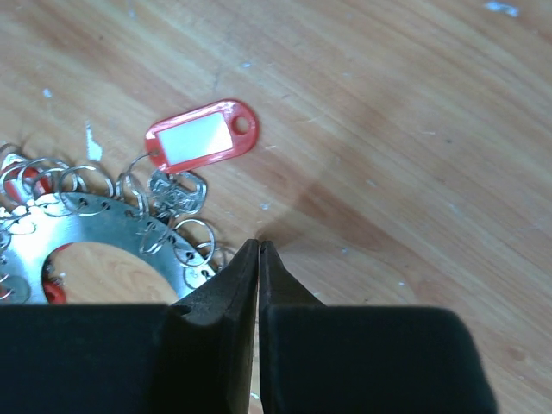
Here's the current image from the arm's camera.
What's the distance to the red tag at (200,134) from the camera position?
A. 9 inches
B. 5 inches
B

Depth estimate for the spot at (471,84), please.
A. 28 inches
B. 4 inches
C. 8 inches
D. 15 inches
B

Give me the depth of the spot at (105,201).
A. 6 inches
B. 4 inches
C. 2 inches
A

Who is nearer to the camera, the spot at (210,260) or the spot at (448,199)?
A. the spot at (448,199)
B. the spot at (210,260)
A

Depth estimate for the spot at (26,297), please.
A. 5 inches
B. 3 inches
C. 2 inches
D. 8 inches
D

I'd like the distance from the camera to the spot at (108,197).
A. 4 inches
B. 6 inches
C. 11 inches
B

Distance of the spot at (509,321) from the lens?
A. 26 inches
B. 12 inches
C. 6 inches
C

